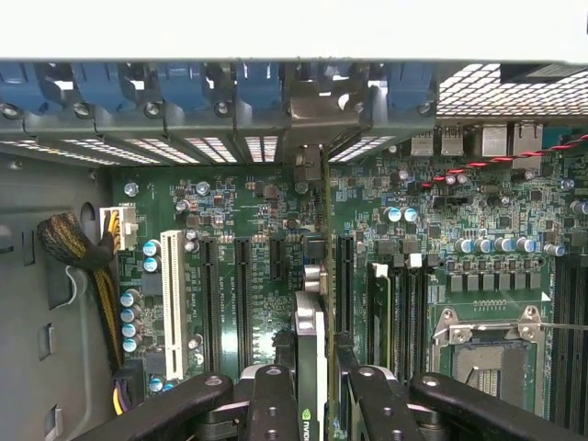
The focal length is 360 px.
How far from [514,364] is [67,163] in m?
0.291

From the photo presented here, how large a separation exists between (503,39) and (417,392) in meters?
0.087

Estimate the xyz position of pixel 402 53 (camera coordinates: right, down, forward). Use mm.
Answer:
(21, -33, 70)

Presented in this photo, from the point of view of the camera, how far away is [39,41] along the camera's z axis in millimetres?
65

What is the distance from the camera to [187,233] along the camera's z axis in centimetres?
21.3

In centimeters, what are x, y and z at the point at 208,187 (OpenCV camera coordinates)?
(-5.1, -2.2, 21.9)

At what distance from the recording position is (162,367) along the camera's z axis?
22.0cm

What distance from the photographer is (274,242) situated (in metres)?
0.217

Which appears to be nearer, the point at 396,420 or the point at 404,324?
the point at 396,420

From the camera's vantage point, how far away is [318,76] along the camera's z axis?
0.343ft

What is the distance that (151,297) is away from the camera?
22.0 centimetres

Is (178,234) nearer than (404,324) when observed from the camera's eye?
Yes

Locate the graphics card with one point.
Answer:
[309, 333]

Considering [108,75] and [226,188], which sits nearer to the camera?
[108,75]

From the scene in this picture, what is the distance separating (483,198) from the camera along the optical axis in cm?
23.0

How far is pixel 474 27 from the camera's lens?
0.230 ft

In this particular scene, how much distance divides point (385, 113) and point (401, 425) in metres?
0.085

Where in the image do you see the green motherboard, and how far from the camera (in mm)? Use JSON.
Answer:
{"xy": [276, 230], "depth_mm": 223}

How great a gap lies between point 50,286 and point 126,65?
11.8 centimetres
